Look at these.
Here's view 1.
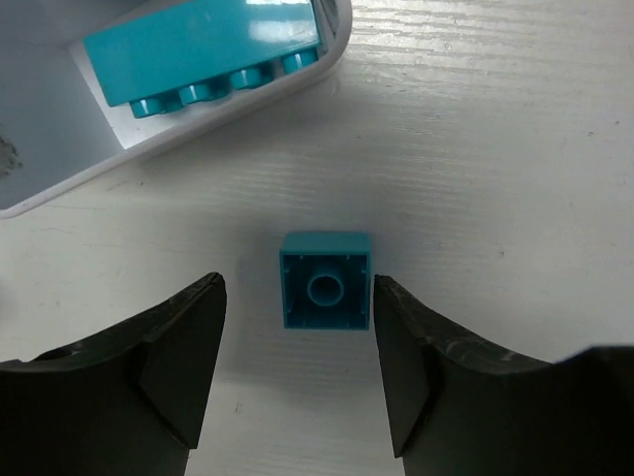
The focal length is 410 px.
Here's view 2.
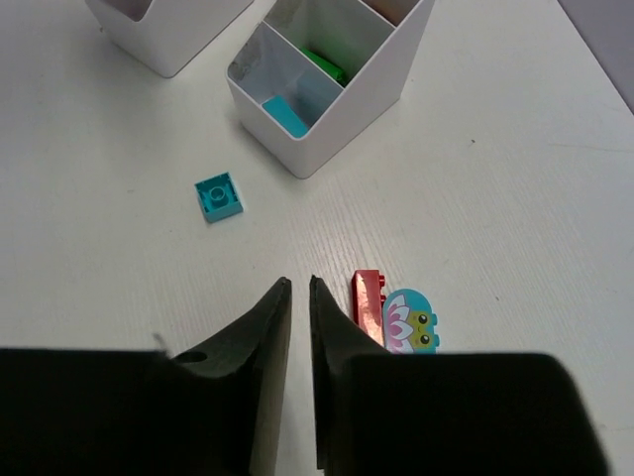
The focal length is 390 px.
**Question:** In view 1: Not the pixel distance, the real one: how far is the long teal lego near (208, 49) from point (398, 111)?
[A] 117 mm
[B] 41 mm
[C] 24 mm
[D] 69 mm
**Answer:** D

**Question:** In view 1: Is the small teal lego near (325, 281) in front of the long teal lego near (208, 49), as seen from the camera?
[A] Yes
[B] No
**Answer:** B

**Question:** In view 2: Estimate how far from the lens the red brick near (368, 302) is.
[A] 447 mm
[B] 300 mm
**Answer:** B

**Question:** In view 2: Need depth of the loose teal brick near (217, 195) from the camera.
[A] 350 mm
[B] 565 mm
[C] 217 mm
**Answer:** A

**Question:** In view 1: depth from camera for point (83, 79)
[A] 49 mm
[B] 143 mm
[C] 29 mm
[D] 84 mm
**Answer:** B

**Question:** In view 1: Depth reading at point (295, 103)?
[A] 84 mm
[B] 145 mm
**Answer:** B

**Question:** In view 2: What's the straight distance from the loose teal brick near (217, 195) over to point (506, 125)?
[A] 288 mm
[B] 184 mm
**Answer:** A

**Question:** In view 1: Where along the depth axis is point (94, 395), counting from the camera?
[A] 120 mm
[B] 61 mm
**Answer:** B

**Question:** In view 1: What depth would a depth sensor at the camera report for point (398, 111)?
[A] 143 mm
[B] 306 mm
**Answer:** A

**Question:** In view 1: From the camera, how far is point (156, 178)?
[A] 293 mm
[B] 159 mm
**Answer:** B

